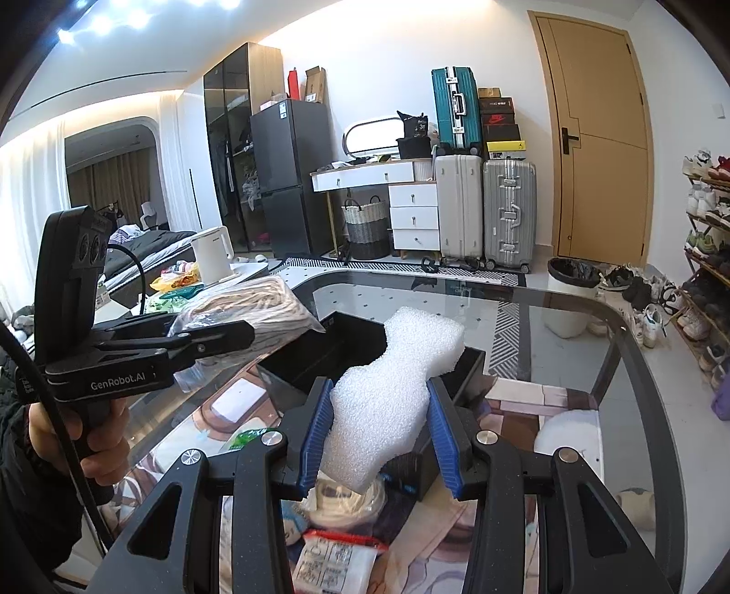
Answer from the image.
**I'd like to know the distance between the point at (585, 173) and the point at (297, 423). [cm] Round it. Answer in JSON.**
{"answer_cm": 244}

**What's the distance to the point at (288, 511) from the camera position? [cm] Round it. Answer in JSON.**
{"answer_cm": 16}

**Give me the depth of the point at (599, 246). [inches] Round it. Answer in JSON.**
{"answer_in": 68}

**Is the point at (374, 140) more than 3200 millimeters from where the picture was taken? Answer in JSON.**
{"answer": false}

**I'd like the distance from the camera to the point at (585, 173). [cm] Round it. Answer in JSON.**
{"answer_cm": 151}

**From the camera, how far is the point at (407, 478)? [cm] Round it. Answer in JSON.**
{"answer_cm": 17}

